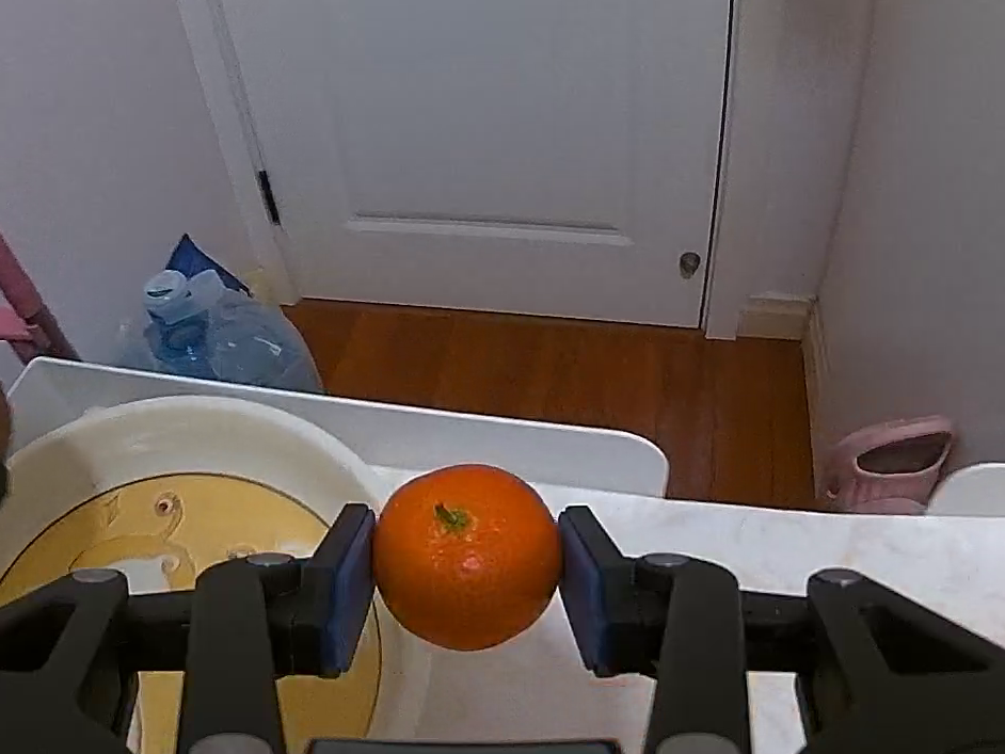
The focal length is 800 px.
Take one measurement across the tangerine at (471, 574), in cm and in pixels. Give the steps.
Real size: about 3.2 cm
Opposite edges: (445, 468), (490, 647)
Apparent size = sqrt((490 - 445)^2 + (647 - 468)^2) = 185 px
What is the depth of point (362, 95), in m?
1.208
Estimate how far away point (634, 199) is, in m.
1.242
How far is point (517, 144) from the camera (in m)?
1.214
